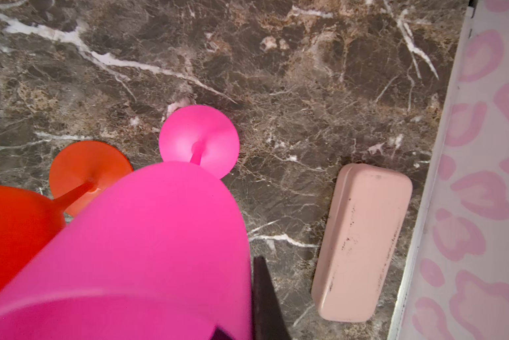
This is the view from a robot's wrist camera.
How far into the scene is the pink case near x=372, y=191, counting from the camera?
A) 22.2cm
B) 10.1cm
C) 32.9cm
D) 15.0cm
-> A
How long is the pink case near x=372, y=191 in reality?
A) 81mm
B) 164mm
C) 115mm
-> B
